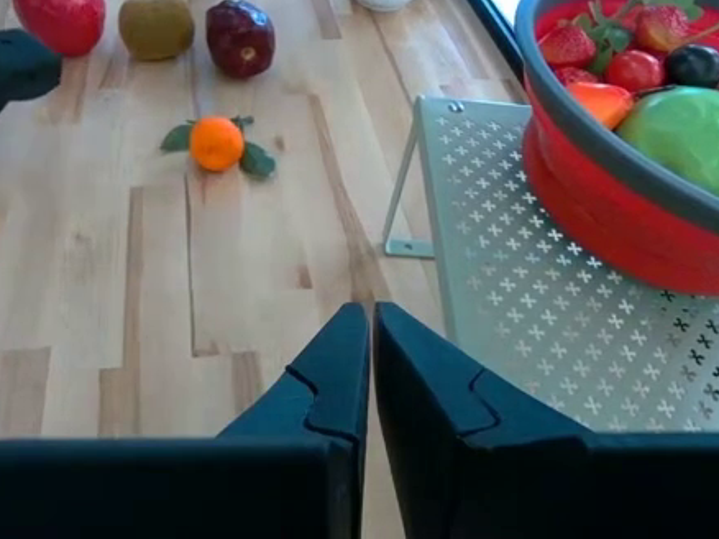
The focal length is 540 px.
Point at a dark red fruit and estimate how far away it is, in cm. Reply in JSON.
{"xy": [240, 30], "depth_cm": 48.5}
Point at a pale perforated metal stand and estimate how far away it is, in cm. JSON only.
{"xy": [641, 357], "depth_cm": 22.5}
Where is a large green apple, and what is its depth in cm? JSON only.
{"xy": [700, 128], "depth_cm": 21.0}
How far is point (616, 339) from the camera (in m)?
0.229
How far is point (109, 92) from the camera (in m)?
0.492
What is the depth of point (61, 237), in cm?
39.0
